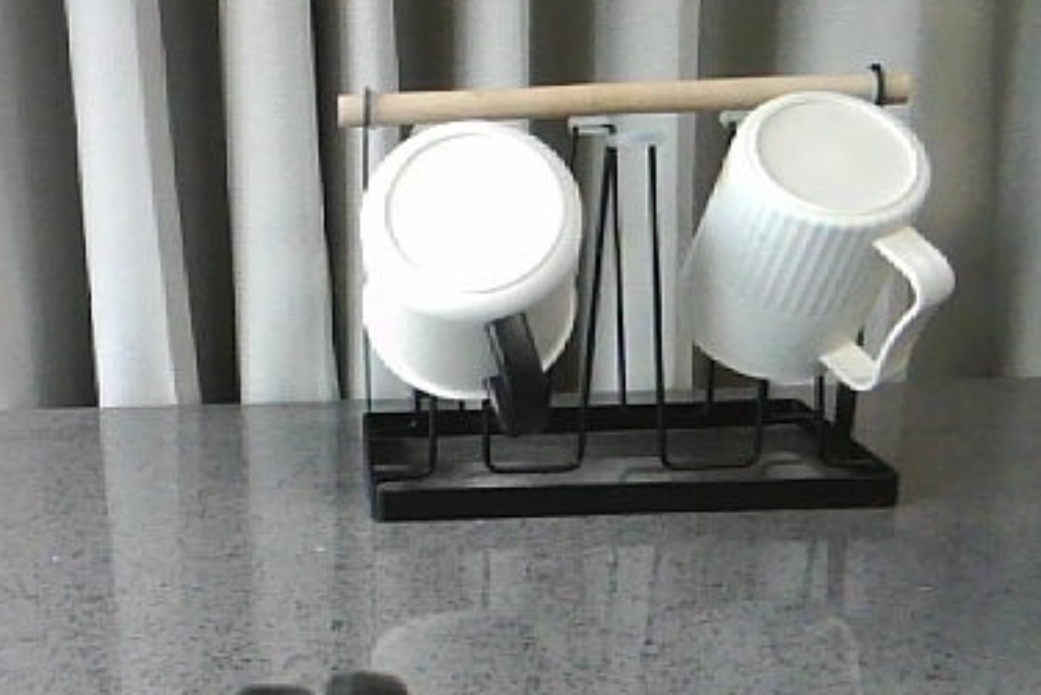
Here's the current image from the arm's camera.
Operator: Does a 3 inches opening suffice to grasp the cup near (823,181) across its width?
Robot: No.
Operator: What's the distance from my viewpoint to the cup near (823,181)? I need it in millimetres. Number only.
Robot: 531
